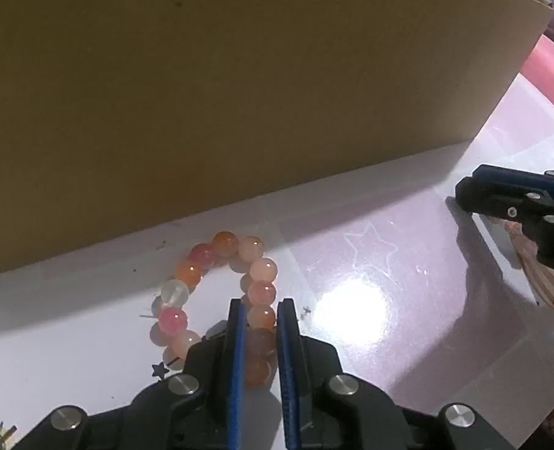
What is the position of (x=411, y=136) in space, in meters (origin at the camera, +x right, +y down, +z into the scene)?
(0.070, -0.045, 0.182)

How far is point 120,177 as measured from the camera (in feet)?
0.361

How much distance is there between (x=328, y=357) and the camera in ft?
0.299

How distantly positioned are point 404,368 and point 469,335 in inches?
1.53

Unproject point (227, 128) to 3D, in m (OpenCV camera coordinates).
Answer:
(-0.015, -0.031, 0.116)

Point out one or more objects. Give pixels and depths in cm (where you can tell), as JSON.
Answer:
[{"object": "cardboard box", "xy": [163, 69], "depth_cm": 8.6}, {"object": "bead bracelet", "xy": [224, 295]}]

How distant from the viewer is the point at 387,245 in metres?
0.161

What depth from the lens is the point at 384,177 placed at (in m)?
0.186

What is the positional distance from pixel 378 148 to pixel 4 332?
17.9cm

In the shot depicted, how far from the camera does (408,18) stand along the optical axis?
107mm

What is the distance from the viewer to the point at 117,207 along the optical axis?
120 mm

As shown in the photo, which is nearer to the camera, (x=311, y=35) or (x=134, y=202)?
(x=311, y=35)

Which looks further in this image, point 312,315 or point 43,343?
point 312,315

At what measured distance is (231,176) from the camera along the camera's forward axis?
13.9 centimetres

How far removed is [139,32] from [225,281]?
0.295 ft

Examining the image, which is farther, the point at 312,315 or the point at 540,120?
the point at 540,120

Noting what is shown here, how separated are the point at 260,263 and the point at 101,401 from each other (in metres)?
0.075

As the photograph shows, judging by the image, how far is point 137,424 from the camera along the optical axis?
2.47 inches
